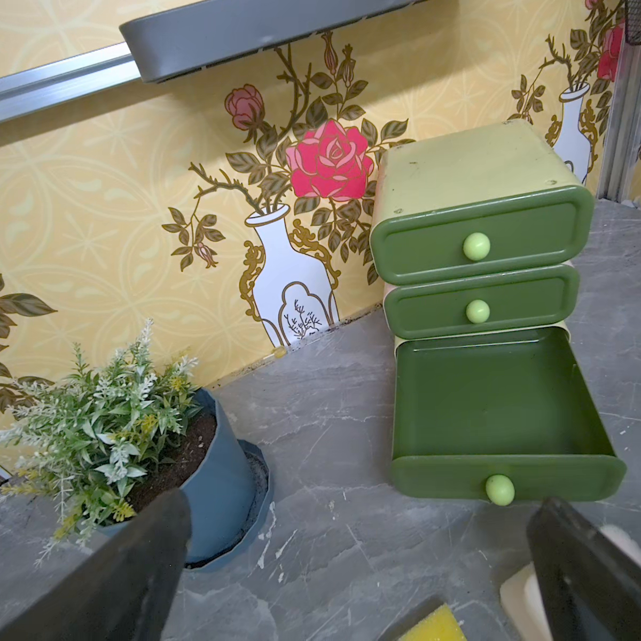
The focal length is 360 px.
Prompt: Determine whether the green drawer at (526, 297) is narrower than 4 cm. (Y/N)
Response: N

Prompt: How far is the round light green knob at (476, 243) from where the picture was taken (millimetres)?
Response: 328 mm

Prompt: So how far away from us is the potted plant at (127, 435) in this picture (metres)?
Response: 0.28 m

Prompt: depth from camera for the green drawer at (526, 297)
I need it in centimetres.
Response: 35 cm

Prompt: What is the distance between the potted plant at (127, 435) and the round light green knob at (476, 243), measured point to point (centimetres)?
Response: 33 cm

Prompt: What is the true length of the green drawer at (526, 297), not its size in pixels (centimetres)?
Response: 19 cm

